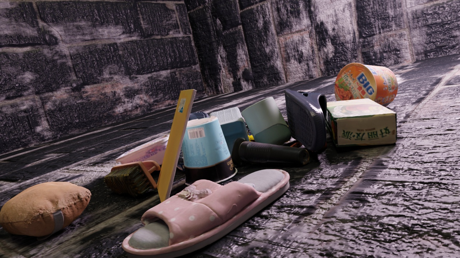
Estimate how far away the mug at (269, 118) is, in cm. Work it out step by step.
Edge pixels: (257, 101), (280, 145)
True size ≈ 11.4 cm
Size in pixels = √((280 - 257)² + (145 - 101)²) = 50 px
Focal length ≈ 330 px
Depth = focal length · true size / size in pixels = 330 · 11.4 / 50 = 75.2 cm
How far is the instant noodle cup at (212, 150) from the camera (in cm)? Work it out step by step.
Edge pixels: (213, 116), (213, 181)
True size ≈ 13.3 cm
Size in pixels = 181 - 116 = 65 px
Depth = focal length · true size / size in pixels = 330 · 13.3 / 65 = 67.5 cm
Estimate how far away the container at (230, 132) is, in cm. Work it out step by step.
Edge pixels: (210, 113), (231, 153)
True size ≈ 11.2 cm
Size in pixels = √((231 - 210)² + (153 - 113)²) = 45 px
Depth = focal length · true size / size in pixels = 330 · 11.2 / 45 = 82.1 cm
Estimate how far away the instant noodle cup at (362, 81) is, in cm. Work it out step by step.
Edge pixels: (335, 80), (398, 87)
True size ≈ 18.3 cm
Size in pixels = √((398 - 335)² + (87 - 80)²) = 63 px
Depth = focal length · true size / size in pixels = 330 · 18.3 / 63 = 95.9 cm
